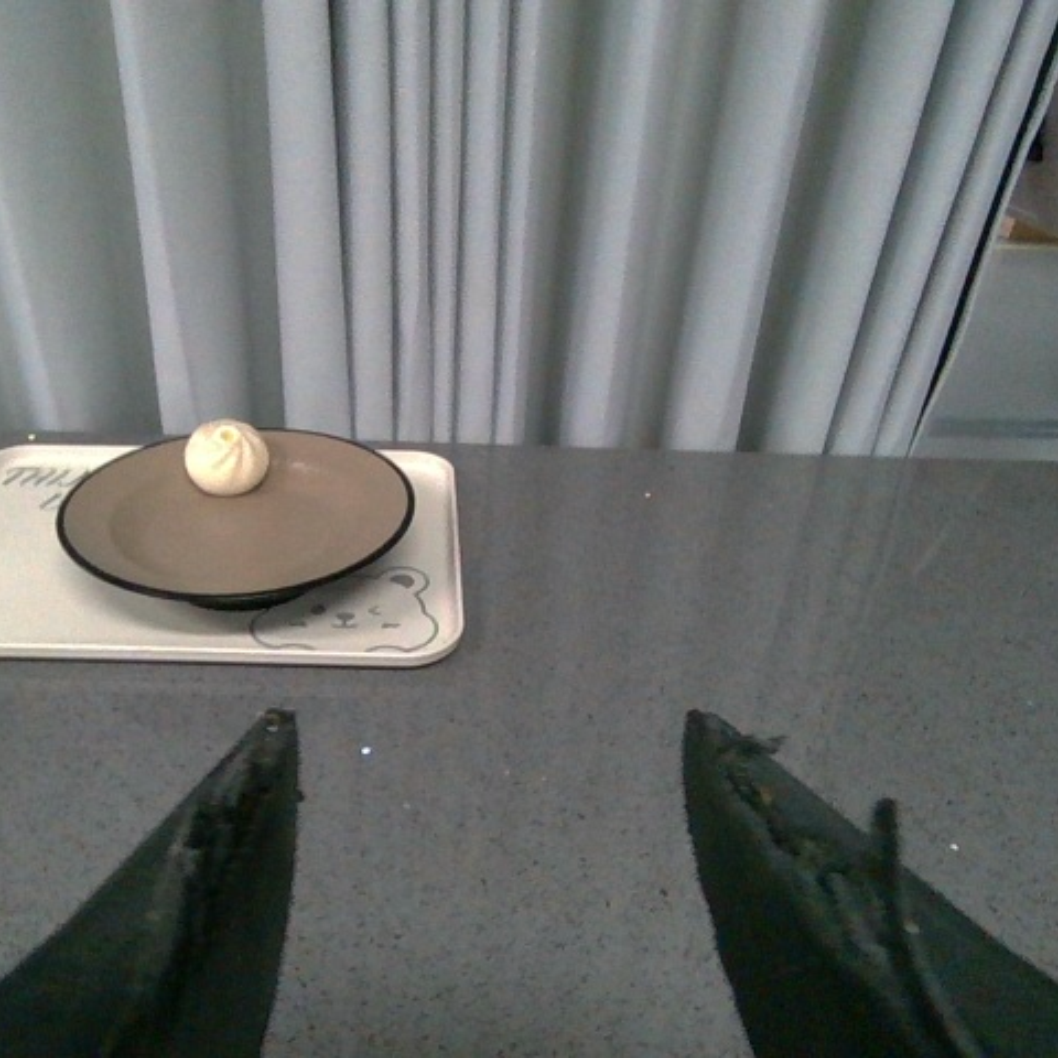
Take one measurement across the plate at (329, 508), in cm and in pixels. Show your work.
True size ≈ 21.5 cm
Edge pixels: (60, 535), (412, 507)
Size in pixels = sqrt((412 - 60)^2 + (535 - 507)^2) = 353 px
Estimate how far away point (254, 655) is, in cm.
48.3
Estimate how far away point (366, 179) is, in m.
0.634
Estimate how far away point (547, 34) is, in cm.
58.7
